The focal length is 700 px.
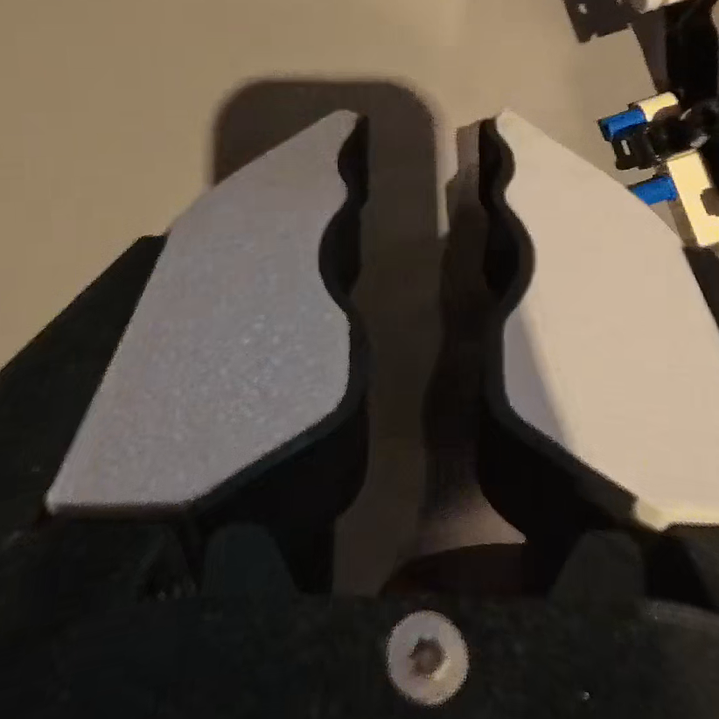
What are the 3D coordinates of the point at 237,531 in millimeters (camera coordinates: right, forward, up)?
(-10, 68, -13)

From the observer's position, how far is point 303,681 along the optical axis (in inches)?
2.24

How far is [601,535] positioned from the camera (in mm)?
66

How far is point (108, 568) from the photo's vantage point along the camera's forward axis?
2.65 inches

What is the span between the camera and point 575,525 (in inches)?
2.93

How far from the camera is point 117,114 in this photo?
0.487ft

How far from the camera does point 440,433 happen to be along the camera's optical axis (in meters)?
0.148

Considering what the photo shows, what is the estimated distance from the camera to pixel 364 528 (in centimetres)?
15.0

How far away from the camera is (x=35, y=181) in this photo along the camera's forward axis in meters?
0.150

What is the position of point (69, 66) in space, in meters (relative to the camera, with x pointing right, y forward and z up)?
(-0.063, 0.148, 0.064)

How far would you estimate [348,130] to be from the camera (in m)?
0.113

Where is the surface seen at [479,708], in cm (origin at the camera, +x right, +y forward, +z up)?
(0.9, 5.5, -2.2)
